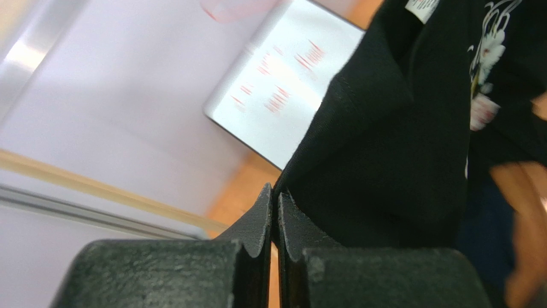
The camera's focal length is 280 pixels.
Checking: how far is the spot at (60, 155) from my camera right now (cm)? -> 60.8
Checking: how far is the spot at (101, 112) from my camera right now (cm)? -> 61.9
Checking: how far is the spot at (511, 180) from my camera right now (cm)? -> 35.9
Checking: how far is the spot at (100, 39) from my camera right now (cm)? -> 56.6
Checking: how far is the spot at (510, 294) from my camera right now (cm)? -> 37.4
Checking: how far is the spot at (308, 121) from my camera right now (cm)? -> 70.7
